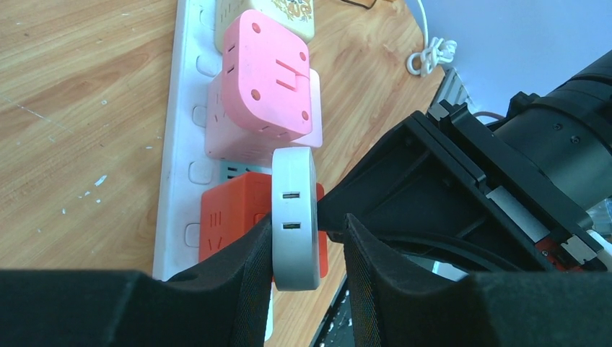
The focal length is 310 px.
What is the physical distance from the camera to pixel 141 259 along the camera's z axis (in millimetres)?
204

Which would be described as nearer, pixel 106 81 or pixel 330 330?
pixel 106 81

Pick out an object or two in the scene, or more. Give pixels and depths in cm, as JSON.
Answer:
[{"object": "pink cube", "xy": [267, 79], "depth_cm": 16.5}, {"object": "flat grey plug", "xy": [294, 217], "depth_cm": 12.7}, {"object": "white power strip", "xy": [184, 144], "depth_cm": 20.7}, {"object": "orange socket cube", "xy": [231, 217], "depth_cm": 17.0}]

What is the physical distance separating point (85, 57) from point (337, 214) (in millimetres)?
199

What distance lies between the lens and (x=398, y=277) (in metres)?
0.07

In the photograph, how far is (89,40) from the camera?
213 millimetres

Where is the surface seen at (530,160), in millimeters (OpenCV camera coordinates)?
(99, -7, 140)

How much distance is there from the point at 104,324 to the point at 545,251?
0.16 m

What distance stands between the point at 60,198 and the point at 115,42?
0.385 feet

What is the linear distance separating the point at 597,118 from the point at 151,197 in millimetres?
255

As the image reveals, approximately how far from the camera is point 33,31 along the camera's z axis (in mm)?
193

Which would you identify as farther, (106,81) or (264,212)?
(106,81)

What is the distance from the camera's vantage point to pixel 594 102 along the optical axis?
140 millimetres

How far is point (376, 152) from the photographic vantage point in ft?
0.56

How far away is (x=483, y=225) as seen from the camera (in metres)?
0.14

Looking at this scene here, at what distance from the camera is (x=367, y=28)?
1.521ft

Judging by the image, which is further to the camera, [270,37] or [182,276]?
[270,37]

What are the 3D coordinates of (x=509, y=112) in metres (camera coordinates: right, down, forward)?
(0.111, -0.036, 0.173)
